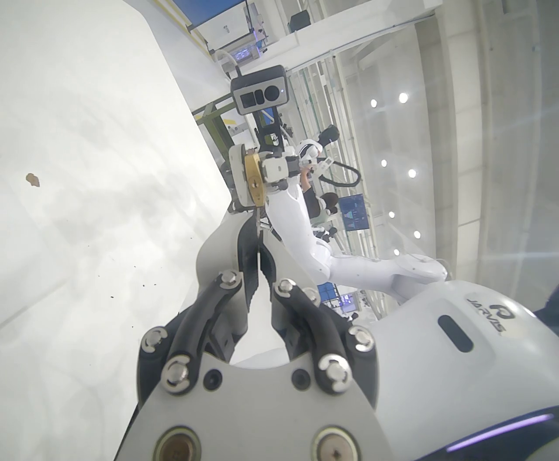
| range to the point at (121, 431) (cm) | 19 |
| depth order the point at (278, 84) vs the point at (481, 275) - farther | point at (481, 275) |
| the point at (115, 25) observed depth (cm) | 39 |
